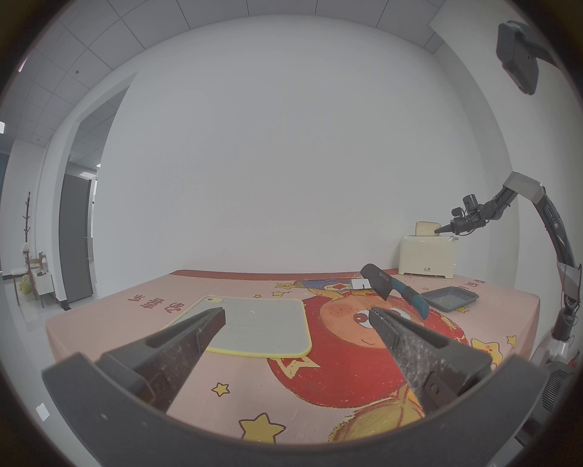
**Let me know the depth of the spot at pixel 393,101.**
about 629 millimeters

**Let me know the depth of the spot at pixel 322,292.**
about 439 millimeters

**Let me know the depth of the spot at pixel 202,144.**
about 631 millimeters

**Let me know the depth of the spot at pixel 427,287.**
about 388 millimeters

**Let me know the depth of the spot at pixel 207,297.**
about 373 millimeters

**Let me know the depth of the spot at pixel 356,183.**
about 658 millimeters

